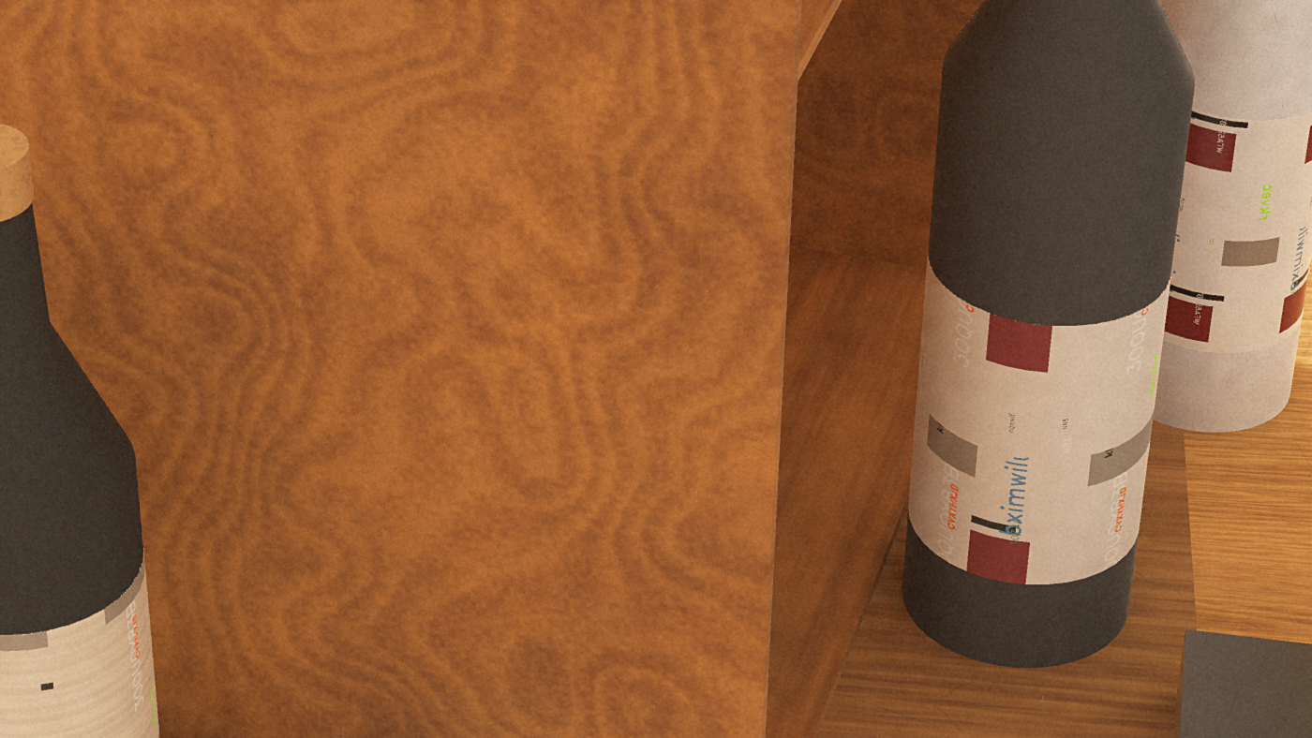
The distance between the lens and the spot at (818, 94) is 1438 mm.
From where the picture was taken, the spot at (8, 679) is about 1025 mm away.
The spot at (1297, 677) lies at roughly 1196 mm from the camera.
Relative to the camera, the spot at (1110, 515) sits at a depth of 1219 mm.
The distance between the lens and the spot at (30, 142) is 1052 mm.
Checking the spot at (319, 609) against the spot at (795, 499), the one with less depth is the spot at (319, 609).
